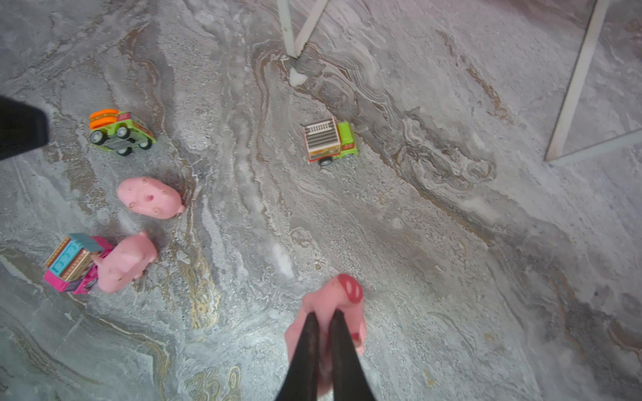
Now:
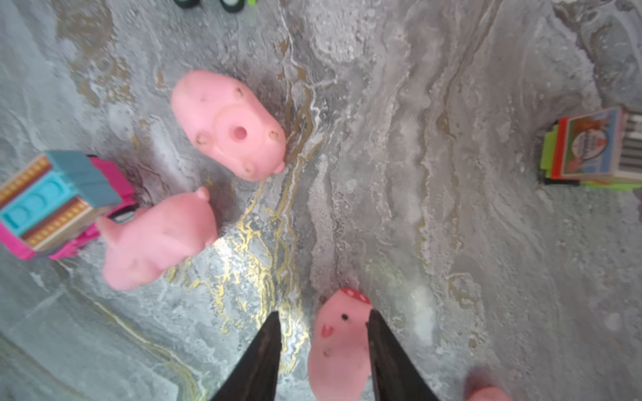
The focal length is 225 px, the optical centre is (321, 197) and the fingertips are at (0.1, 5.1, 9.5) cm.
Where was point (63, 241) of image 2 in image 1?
[79, 278]
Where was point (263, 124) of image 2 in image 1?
[159, 189]
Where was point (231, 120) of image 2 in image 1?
[144, 193]
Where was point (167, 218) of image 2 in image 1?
[123, 245]
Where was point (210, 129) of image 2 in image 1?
[135, 200]
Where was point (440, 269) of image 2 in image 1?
[283, 230]
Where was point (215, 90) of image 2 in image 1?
[134, 183]
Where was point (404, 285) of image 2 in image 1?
[266, 246]
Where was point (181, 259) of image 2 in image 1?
[135, 267]
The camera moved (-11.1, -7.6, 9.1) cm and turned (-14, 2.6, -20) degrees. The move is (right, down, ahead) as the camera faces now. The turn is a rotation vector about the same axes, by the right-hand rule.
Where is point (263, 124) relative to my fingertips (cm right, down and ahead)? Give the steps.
Match in image 1: (159, 189)
Lens distortion: small
With the camera's turn undone = (159, 189) rotated by (14, -2.6, 20) degrees = (154, 68)
Shift in x = 154 - 263 = -109 px
Pixels from centre = 154 - 321 = -167 px
Depth = (focal length * move right - pixels from centre * move ahead) / shift = (225 * (-11.1) - (-167) * 9.1) / (-109) = (-2497.5 - (-1519.7)) / (-109) = -977.8 / (-109) = 9.0 cm
Right of the camera ~ -2.3 cm
Down from the camera ~ -2.7 cm
Offset = (right, down, depth) - fingertips = (-2.3, -2.7, 9.0) - (0.1, 5.1, 9.5) = (-2.4, -7.8, -0.5) cm
Is that point where the fingertips would close? no
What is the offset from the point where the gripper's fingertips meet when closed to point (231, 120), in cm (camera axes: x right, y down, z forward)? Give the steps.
Match in image 1: (144, 193)
Lens distortion: small
With the camera's turn undone = (144, 193) rotated by (14, -2.6, 20) degrees = (137, 66)
Shift in x = 137 - 231 = -94 px
Pixels from centre = 137 - 321 = -184 px
Depth = (focal length * move right - pixels from centre * move ahead) / shift = (225 * (-11.1) - (-184) * 9.1) / (-94) = (-2497.5 - (-1674.4)) / (-94) = -823.1 / (-94) = 8.8 cm
Right of the camera ~ -3.5 cm
Down from the camera ~ -2.8 cm
Offset = (right, down, depth) - fingertips = (-3.5, -2.8, 8.8) - (0.1, 5.1, 9.5) = (-3.6, -7.9, -0.7) cm
Is that point where the fingertips would close? no
